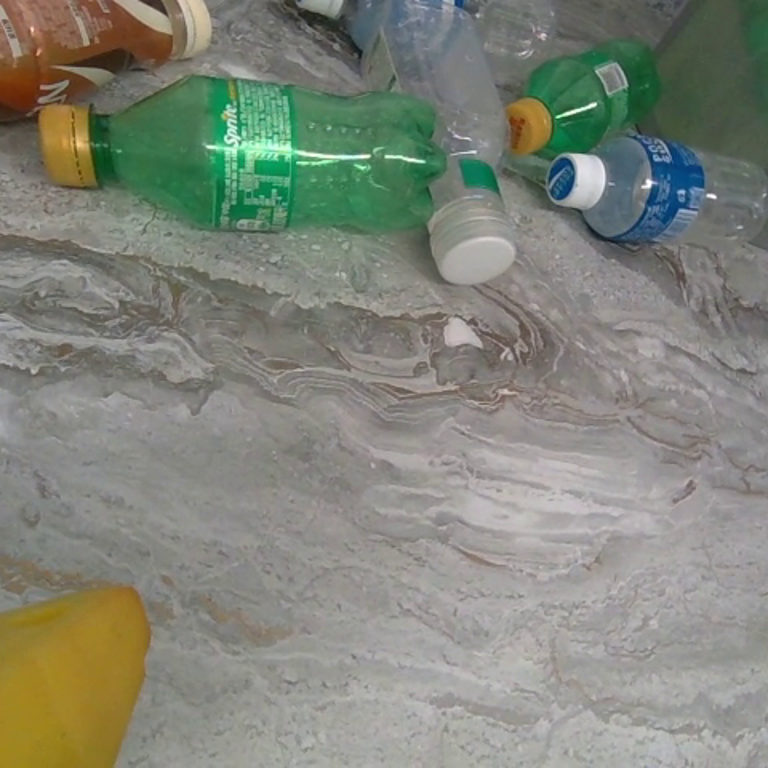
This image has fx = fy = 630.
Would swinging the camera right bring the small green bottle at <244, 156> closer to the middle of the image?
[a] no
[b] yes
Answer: a
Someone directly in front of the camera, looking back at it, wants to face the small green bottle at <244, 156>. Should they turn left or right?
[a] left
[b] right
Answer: b
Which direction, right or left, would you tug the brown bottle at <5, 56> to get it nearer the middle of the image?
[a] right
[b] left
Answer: a
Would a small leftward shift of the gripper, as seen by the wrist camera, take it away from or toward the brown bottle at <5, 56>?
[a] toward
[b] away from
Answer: a
